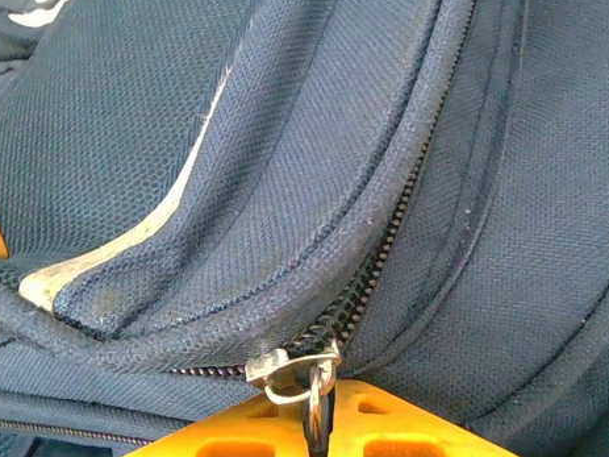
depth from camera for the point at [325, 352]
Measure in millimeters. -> 86
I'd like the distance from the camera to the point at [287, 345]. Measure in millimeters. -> 85
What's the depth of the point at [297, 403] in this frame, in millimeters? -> 81
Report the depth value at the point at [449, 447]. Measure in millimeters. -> 69
